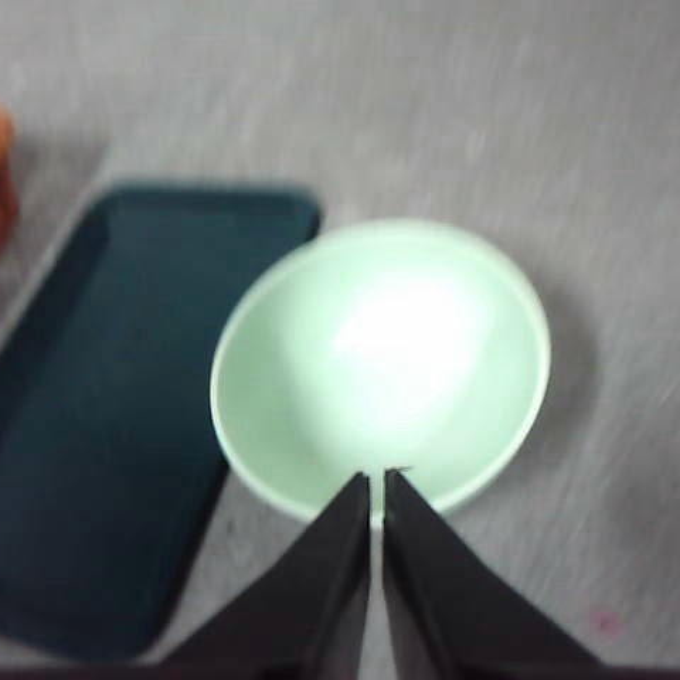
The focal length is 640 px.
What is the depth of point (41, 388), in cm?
34.6
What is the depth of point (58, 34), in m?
0.556
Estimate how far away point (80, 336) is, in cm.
36.1
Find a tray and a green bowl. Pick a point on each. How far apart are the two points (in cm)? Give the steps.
Tray: at (81, 427), depth ≈ 32.8 cm
Green bowl: at (380, 366), depth ≈ 31.5 cm
Difference in the image plane ≈ 15.5 cm
Depth difference = 32.8 - 31.5 = 1.3 cm
Total distance = √(difference in the image plane² + depth difference²) = √(15.5² + 1.3²) = 15.6 cm
